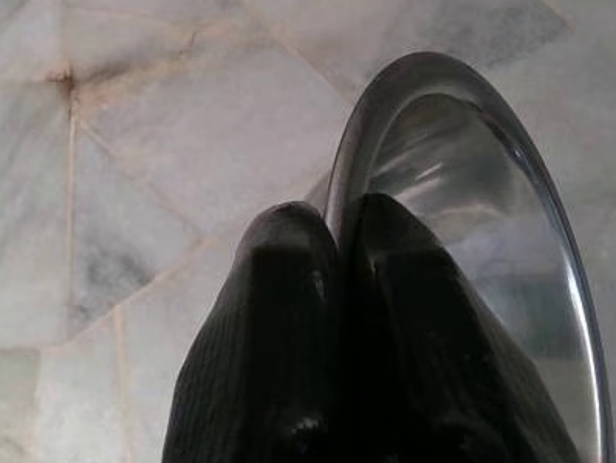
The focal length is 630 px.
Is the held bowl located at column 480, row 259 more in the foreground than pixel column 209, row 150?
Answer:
yes
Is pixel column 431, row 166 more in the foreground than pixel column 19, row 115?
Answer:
yes
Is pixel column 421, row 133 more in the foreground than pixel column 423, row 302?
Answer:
no
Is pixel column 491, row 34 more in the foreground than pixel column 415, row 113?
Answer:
no
